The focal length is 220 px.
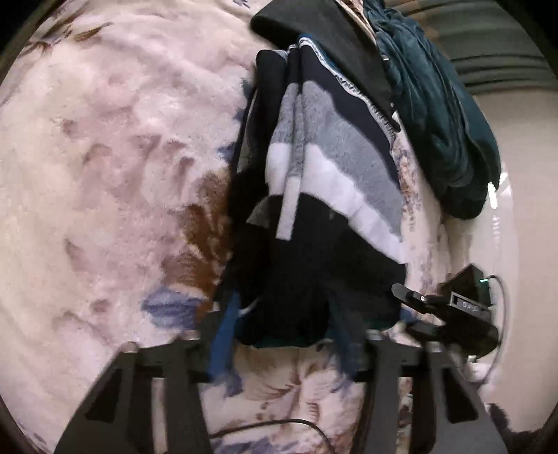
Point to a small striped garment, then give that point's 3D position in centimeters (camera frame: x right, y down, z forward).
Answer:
(324, 195), at (2.2, -2.1, 11.0)

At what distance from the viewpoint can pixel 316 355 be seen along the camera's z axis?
0.181m

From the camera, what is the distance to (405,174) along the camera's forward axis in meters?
0.407

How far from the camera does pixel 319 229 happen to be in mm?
105

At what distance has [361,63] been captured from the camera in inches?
10.67

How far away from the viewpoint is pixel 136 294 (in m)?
0.092

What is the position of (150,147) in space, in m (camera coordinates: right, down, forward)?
(-0.076, -0.051, 0.099)

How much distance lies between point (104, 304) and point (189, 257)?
0.191 ft

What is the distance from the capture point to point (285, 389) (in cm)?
15.3

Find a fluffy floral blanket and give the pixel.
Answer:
(104, 157)

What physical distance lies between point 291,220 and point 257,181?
54 mm

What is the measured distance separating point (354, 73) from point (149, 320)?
14.16 inches

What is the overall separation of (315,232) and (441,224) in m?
0.911

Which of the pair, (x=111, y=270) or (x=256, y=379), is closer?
(x=111, y=270)

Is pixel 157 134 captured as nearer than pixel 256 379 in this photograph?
Yes

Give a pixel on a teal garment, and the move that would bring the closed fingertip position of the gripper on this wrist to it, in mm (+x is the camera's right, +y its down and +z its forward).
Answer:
(443, 115), offset (440, -361, 258)

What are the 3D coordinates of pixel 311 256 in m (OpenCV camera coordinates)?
(0.015, 0.010, 0.104)

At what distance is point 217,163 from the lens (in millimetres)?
129

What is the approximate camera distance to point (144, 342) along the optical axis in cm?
9.1

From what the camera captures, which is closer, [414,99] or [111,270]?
[111,270]
